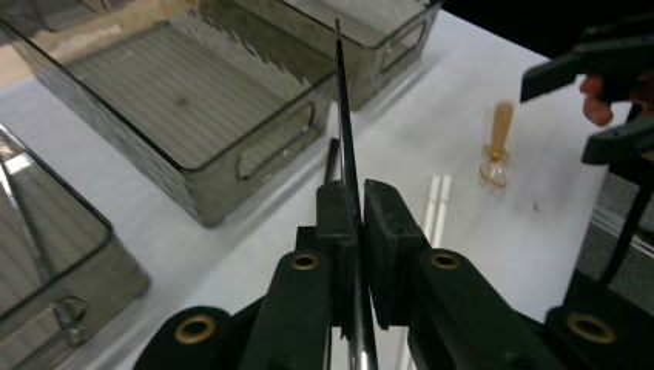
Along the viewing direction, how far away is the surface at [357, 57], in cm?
30.3
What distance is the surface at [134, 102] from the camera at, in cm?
32.1
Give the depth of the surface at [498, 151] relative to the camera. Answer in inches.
13.1
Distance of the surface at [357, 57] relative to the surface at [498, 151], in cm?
16.9
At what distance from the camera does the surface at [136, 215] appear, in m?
0.259
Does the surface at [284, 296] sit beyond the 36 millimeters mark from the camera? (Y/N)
Y
